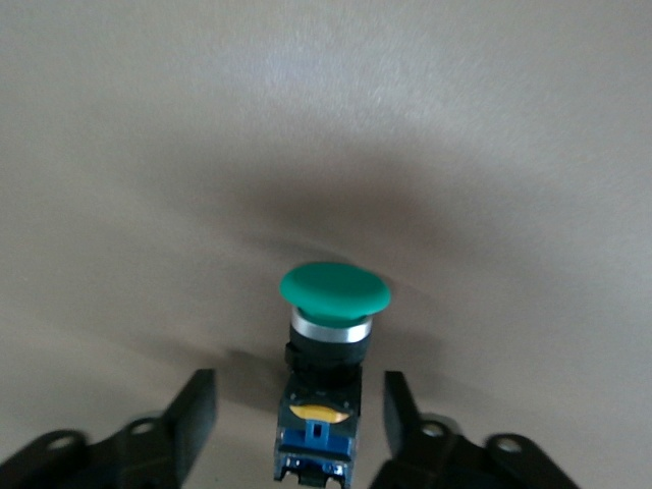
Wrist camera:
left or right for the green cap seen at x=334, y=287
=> right
